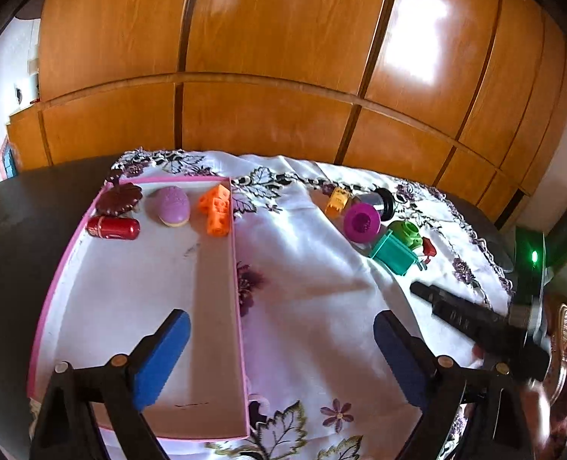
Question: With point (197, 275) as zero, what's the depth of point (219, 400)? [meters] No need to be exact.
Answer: -0.08 metres

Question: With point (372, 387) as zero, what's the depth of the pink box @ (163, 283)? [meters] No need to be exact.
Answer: 0.04 metres

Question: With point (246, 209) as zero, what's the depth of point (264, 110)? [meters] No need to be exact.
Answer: 0.13 metres

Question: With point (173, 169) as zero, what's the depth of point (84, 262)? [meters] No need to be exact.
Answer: -0.17 metres

